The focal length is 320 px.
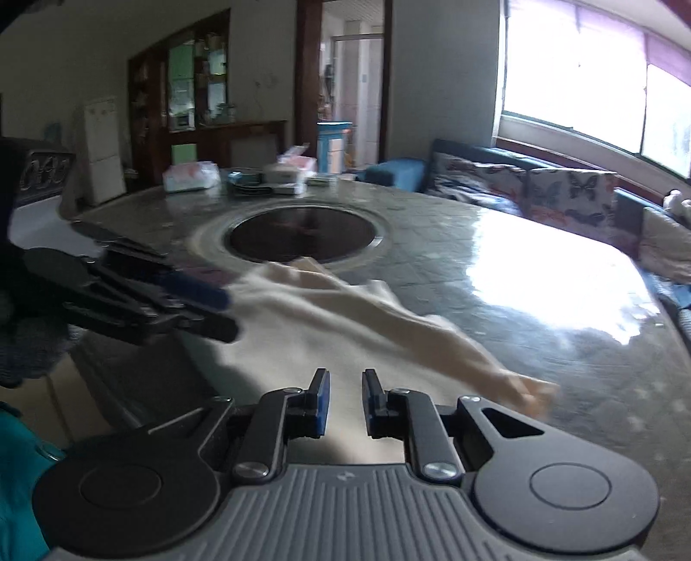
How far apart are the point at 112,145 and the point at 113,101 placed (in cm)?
60.6

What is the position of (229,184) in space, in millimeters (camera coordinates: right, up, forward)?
(-262, 253, 649)

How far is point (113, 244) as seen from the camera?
190 millimetres

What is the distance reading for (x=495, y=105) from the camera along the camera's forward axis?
1702 mm

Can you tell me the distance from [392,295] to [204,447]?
28.3 cm

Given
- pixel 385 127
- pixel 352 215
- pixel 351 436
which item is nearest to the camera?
pixel 351 436

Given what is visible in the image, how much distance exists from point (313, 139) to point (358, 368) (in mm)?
2808

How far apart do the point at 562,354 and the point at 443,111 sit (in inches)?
85.47

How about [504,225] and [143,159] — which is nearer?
[504,225]

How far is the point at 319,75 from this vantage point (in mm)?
2290

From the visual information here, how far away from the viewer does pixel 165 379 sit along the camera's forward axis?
218 mm

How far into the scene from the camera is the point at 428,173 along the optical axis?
1923mm

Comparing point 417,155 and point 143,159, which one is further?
point 143,159

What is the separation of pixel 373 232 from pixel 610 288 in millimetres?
392

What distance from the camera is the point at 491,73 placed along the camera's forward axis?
159.0 centimetres

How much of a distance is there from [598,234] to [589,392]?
1.885 metres

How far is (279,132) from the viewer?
8.157 feet

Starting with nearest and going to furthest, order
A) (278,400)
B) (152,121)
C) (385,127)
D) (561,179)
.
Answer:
(278,400)
(561,179)
(385,127)
(152,121)

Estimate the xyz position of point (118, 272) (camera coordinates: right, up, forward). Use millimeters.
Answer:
(-165, 18, 188)

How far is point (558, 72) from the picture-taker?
175.4cm

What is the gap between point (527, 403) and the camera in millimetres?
182

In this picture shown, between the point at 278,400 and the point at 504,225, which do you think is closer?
the point at 278,400

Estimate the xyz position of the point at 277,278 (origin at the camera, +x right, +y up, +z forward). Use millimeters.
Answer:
(-68, 20, 310)
